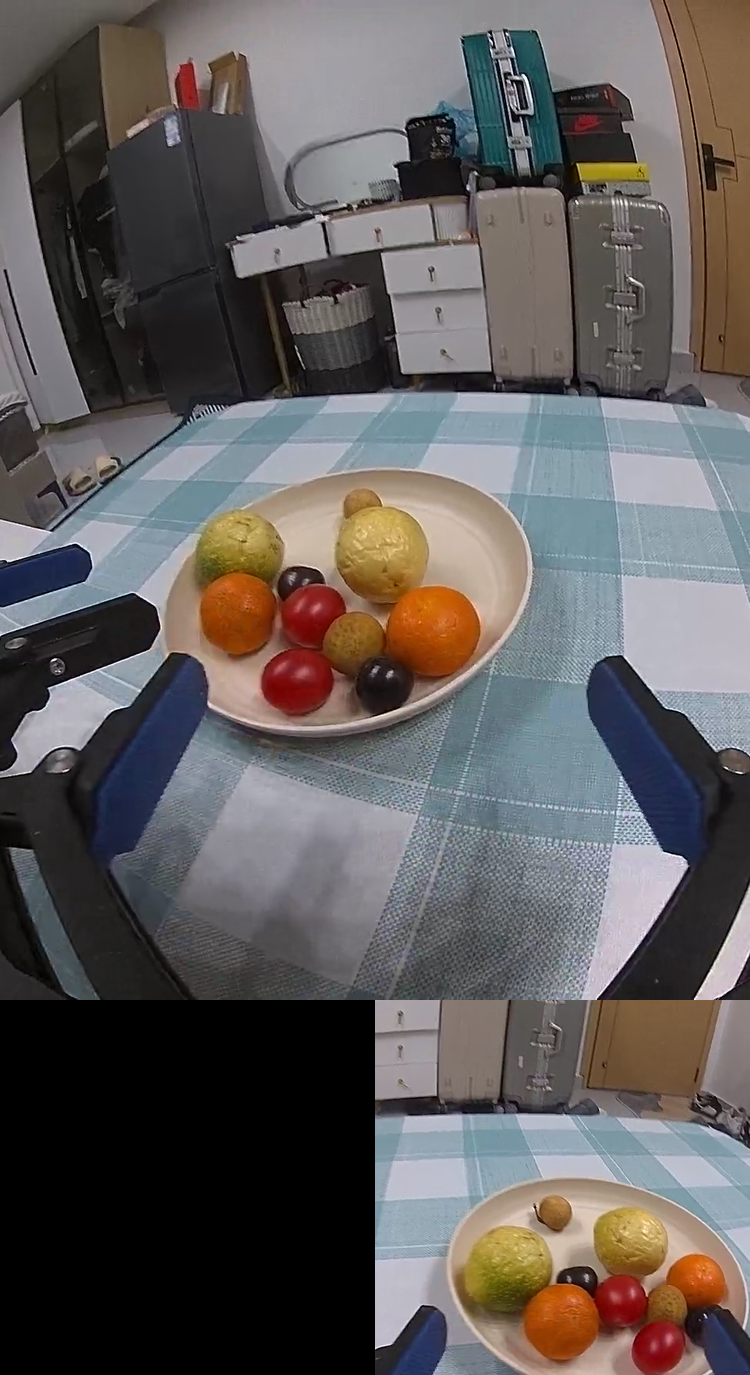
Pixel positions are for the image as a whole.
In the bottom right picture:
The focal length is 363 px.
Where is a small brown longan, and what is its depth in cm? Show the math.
Position in the image: (555, 1212)
Edge pixels: (541, 1199), (567, 1225)
Apparent size = sqrt((567 - 541)^2 + (1225 - 1199)^2) = 37 px
Real size: about 2.8 cm
Distance = focal length * real size / apparent size = 363 * 2.8 / 37 = 27.5 cm
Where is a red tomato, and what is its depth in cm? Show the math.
Position in the image: (621, 1300)
Edge pixels: (613, 1276), (630, 1328)
Apparent size = sqrt((630 - 613)^2 + (1328 - 1276)^2) = 55 px
Real size: about 3.2 cm
Distance = focal length * real size / apparent size = 363 * 3.2 / 55 = 21.1 cm
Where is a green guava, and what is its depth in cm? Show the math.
Position in the image: (508, 1268)
Edge pixels: (471, 1303), (539, 1235)
Apparent size = sqrt((539 - 471)^2 + (1303 - 1235)^2) = 96 px
Real size: about 5.3 cm
Distance = focal length * real size / apparent size = 363 * 5.3 / 96 = 20.0 cm
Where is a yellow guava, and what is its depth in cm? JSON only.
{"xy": [630, 1241], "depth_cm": 21.9}
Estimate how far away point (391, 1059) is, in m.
1.324
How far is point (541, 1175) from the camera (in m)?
0.356
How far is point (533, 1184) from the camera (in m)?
0.286
